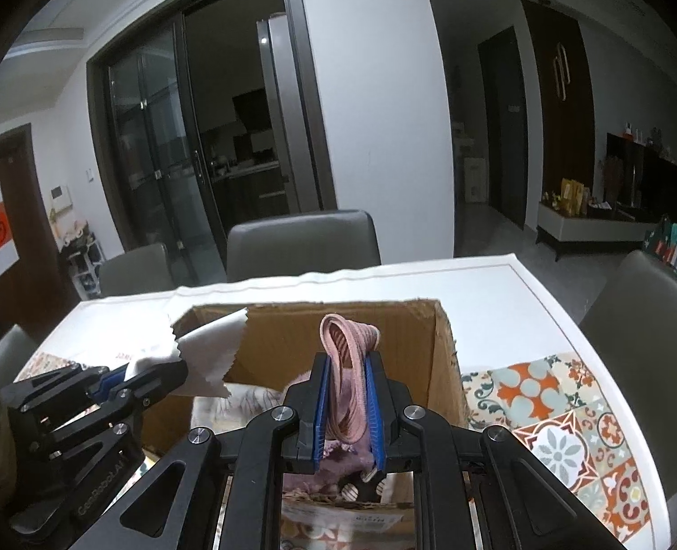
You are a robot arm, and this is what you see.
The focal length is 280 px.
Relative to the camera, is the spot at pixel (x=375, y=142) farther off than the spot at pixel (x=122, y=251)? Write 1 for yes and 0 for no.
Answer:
0
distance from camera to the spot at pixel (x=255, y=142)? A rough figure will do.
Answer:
3.3 meters
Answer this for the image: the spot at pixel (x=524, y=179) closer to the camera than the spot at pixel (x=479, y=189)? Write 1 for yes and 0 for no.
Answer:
1
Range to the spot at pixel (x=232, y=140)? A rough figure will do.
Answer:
3.2 meters
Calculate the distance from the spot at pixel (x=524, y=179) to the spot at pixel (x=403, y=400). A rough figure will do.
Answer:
2.9 meters
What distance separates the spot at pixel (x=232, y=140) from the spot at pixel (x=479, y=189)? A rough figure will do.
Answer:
3.2 meters
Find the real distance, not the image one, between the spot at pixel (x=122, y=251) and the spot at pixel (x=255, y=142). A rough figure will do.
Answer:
2.4 meters
